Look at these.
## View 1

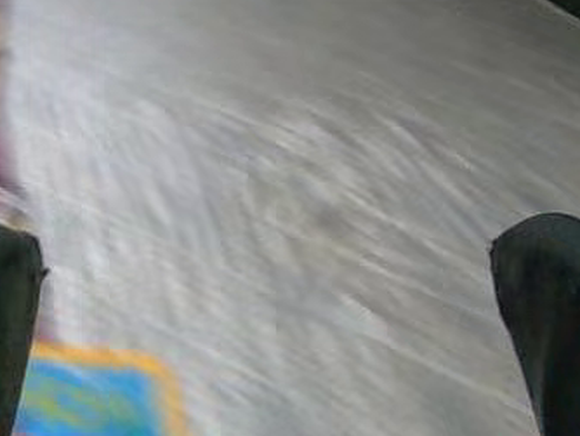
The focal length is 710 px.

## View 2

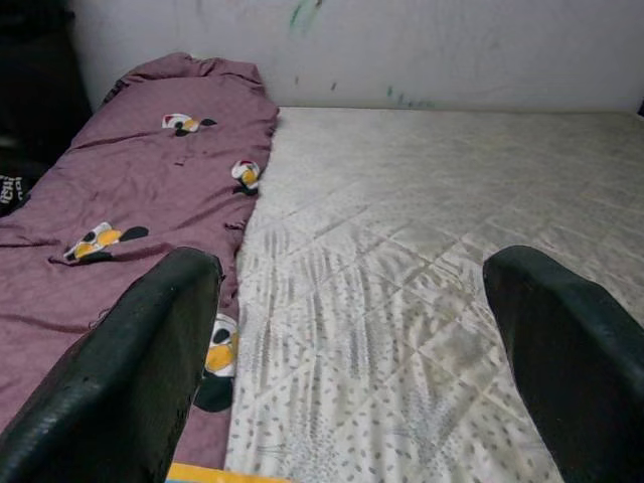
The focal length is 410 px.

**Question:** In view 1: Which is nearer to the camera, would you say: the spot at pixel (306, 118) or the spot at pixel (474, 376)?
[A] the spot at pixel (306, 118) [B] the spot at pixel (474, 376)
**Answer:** [B] the spot at pixel (474, 376)

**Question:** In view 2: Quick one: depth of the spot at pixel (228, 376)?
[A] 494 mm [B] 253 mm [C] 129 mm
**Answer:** [A] 494 mm

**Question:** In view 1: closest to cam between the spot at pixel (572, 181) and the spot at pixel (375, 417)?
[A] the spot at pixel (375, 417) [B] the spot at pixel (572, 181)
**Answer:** [A] the spot at pixel (375, 417)

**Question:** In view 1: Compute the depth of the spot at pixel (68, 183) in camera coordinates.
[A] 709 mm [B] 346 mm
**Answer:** [A] 709 mm

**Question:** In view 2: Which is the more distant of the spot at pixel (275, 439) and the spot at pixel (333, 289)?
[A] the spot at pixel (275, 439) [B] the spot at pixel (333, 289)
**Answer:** [B] the spot at pixel (333, 289)

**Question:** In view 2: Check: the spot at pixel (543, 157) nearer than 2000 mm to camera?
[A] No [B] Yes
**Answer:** [B] Yes

